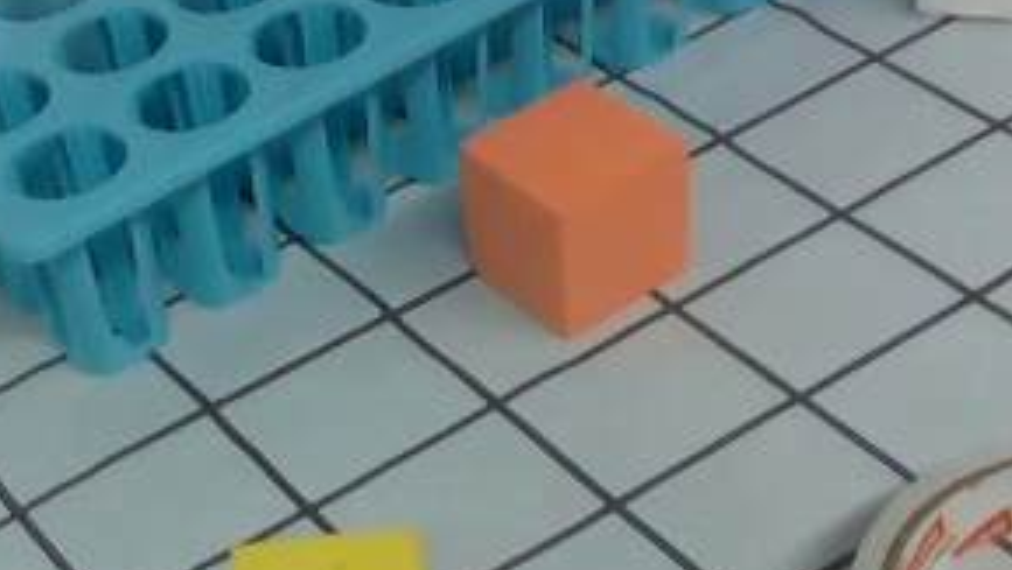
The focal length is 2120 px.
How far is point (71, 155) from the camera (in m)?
0.46
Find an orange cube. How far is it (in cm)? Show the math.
Pixel: (576, 183)
Edge pixels: (473, 262), (683, 150)
Apparent size = sqrt((683 - 473)^2 + (262 - 150)^2) = 238 px
Real size ≈ 5.4 cm
Distance from the camera = focal length * real size / apparent size = 2120 * 5.4 / 238 = 48.1 cm
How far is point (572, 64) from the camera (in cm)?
53.7
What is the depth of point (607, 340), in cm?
46.1
